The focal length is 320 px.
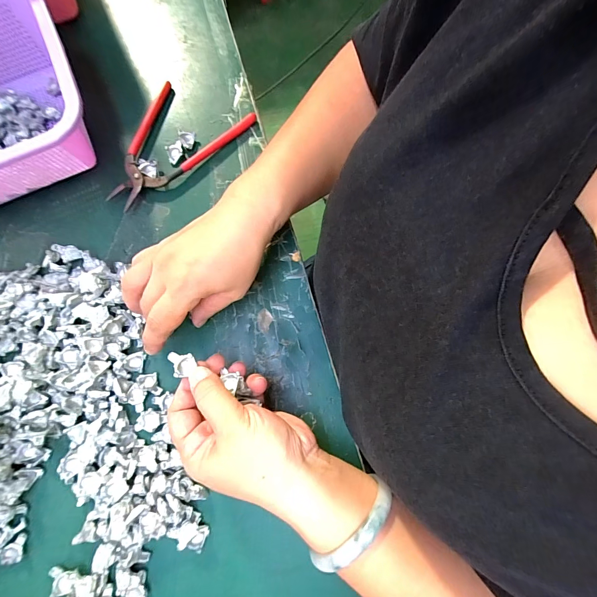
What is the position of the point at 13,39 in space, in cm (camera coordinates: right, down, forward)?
(-28.5, -25.9, 32.1)

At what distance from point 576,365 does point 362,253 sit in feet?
0.351

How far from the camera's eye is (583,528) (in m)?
0.106

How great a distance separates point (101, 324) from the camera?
279 millimetres

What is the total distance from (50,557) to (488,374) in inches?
13.82

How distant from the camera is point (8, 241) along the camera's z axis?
0.318 metres

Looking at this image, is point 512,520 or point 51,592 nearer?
point 512,520

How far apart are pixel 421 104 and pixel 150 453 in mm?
305

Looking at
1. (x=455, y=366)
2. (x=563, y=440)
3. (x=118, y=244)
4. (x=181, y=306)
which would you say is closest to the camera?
(x=563, y=440)

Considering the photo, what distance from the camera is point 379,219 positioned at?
176mm

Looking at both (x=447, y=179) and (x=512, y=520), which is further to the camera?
(x=447, y=179)

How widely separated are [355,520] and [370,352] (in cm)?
10.0

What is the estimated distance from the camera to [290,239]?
31.2 centimetres

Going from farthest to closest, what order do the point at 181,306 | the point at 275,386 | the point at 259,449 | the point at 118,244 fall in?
1. the point at 118,244
2. the point at 275,386
3. the point at 181,306
4. the point at 259,449

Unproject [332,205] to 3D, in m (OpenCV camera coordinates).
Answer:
(0.022, -0.060, 0.206)

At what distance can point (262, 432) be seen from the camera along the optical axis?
19.5 cm

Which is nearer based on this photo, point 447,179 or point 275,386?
point 447,179

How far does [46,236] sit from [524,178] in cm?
39.0

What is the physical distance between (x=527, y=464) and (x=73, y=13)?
56.1 centimetres

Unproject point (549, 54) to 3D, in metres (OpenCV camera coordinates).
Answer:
(0.092, -0.090, 0.118)

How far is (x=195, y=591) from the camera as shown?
0.815 ft

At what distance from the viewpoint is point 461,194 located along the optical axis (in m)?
0.144

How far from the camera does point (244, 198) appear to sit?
0.247 meters
